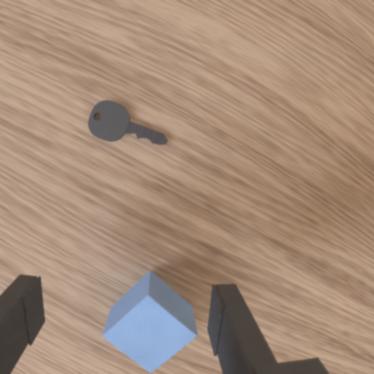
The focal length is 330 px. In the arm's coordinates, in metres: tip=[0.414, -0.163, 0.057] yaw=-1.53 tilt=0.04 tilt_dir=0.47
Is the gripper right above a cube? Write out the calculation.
Cube: at (150, 323)
Spot straight below the gripper: (133, 269)
Offset right in the picture ≈ 0.011 m
Offset up in the picture ≈ -0.014 m
Picture right, in the arm's axes = (cos(yaw), sin(yaw)) = (cos(-1.53), sin(-1.53)) = (0.041, -0.999)
Picture up, in the arm's axes = (-sin(yaw), cos(yaw)) = (0.999, 0.041)
Move = offset right * picture right + offset up * picture up = 0.011 * (0.041, -0.999) + (-0.014) * (0.999, 0.041) = (-0.014, -0.012) m
Goal = tip + move = (0.414, -0.163) + (-0.014, -0.012) = (0.400, -0.175) m
Length of the move = sqrt((-0.014)^2 + (-0.012)^2) = 0.018 m
Lined up (within 0.02 m)? 0.018 < 0.02, so yes
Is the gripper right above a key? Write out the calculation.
Key: at (119, 124)
Spot straight below the gripper: (133, 269)
Offset right in the picture ≈ -0.008 m
Offset up in the picture ≈ 0.077 m
Picture right, in the arm's axes = (cos(yaw), sin(yaw)) = (cos(-1.53), sin(-1.53)) = (0.041, -0.999)
Picture up, in the arm's axes = (-sin(yaw), cos(yaw)) = (0.999, 0.041)
Move = offset right * picture right + offset up * picture up = -0.008 * (0.041, -0.999) + 0.077 * (0.999, 0.041) = (0.077, 0.011) m
Goal = tip + move = (0.414, -0.163) + (0.077, 0.011) = (0.491, -0.152) m
Length of the move = sqrt(0.077^2 + 0.011^2) = 0.078 m
Lined up (within 0.02 m)? 0.078 >= 0.02, so no
